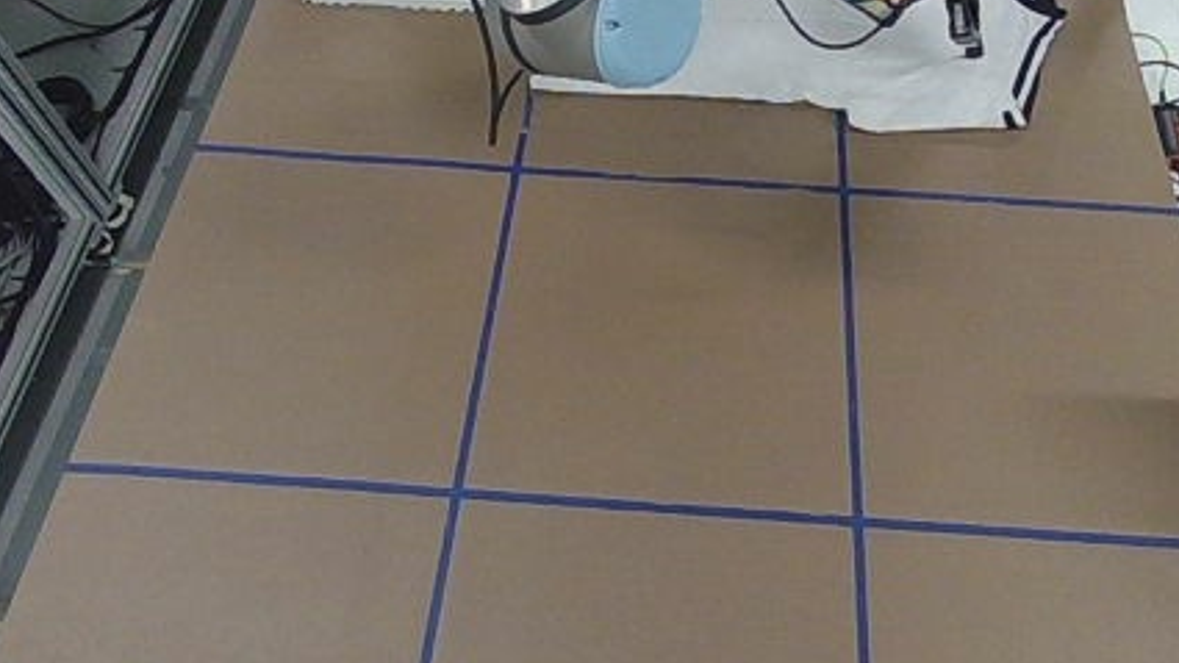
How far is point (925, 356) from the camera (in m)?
1.115
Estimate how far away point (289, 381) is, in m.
1.091
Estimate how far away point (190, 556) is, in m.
0.986
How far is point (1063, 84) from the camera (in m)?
1.343
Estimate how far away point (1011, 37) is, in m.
1.383
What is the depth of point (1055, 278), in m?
1.172
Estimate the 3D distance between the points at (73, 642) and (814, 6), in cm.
111.4
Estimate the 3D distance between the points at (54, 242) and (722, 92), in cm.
149.3
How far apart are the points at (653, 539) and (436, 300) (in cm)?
36.2
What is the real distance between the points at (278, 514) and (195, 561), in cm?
8.4
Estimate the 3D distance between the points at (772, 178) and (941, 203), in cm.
20.4
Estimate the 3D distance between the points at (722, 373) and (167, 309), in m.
0.620
